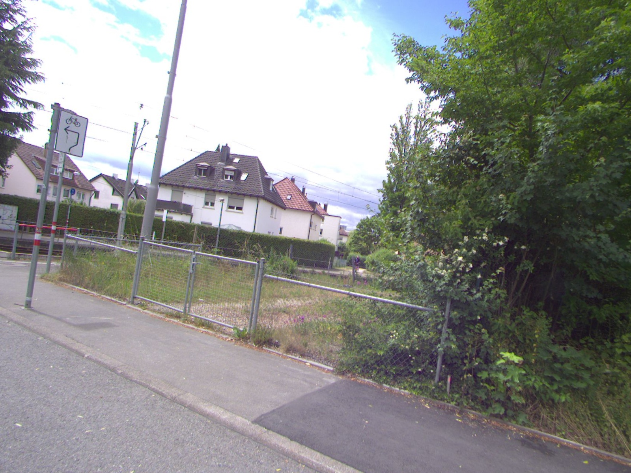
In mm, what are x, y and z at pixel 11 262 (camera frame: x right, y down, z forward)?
(-8757, 738, 11496)

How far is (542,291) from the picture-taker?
17.5 ft

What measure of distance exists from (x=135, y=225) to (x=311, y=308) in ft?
70.0

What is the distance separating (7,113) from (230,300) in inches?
1019

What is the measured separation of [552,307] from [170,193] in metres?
41.6

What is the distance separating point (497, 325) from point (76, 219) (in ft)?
87.1

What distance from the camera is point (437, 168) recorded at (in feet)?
15.0

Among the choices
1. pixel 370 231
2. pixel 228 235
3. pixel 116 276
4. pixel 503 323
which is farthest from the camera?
pixel 370 231

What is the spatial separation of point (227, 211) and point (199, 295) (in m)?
33.4

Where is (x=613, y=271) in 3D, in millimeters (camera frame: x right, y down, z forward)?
(3294, 376, 4179)

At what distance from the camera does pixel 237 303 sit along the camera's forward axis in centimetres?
880

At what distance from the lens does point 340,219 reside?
77887 mm

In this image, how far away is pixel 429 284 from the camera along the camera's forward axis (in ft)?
13.9

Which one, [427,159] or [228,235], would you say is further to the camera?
[228,235]

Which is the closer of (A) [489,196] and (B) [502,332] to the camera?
(B) [502,332]

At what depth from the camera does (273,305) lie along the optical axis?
824cm

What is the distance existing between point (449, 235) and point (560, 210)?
1.20 metres

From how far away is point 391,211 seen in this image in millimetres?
42958

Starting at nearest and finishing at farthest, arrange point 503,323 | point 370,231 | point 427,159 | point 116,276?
1. point 503,323
2. point 427,159
3. point 116,276
4. point 370,231

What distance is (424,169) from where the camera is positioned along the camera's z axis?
450cm

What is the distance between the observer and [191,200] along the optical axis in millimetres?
41619

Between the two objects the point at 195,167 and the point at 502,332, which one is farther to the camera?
the point at 195,167

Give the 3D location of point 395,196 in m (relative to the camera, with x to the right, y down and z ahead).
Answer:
(8.51, -4.04, 41.05)
